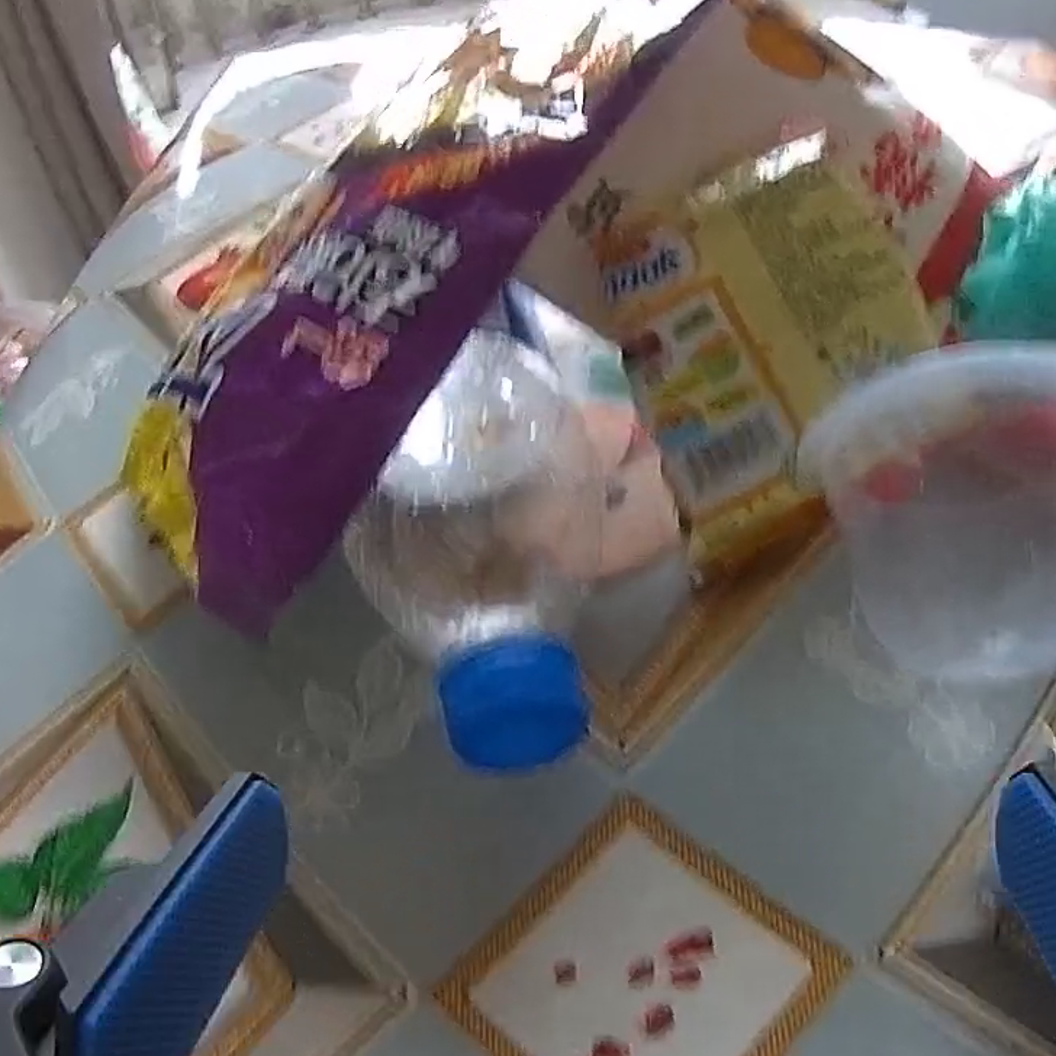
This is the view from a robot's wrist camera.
Query: What's the depth of the yellow packet at [772, 289] in this frame in cm?
Result: About 23.5 centimetres
Query: depth from camera for the blue cap at [514, 701]
(in cm)
Result: About 17.5 centimetres
Query: Edge to edge, how wide is the blue cap at [514, 701] in cm?
Result: About 2.9 centimetres
